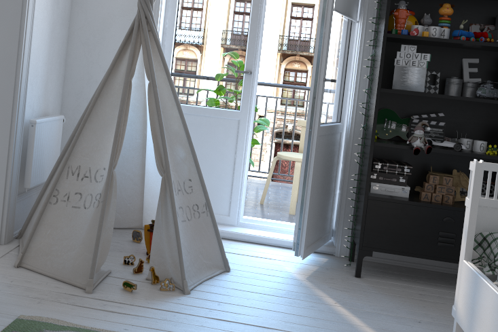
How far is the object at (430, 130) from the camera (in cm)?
355.9
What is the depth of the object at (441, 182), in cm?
351.4
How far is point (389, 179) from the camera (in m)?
3.498
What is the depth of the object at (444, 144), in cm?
340.3
